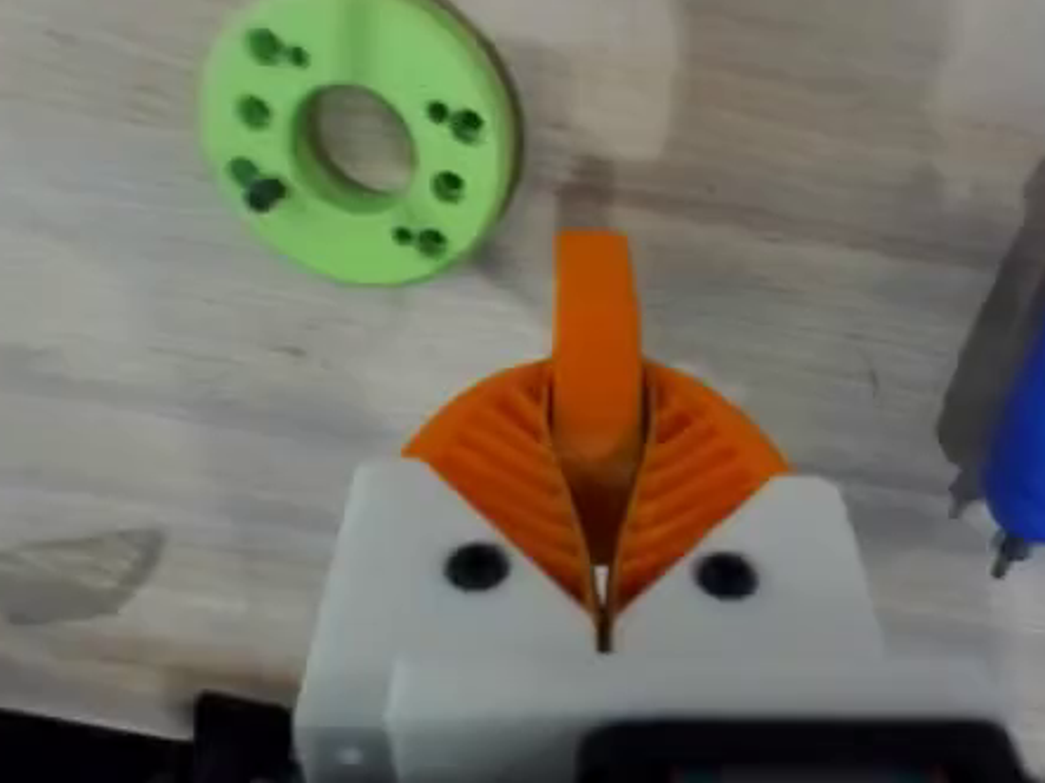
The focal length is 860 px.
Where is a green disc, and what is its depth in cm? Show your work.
Position in the image: (347, 29)
Edges: (234, 19), (484, 234)
Size in pixels = √((484 − 234)² + (234 − 19)²) = 330 px
Physical size ≈ 8.8 cm
Distance from the camera = focal length × physical size ÷ size in pixels = 860 × 8.8 ÷ 330 = 22.9 cm
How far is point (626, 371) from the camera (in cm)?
18.1
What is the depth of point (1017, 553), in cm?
29.2
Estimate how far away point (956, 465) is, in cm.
30.9
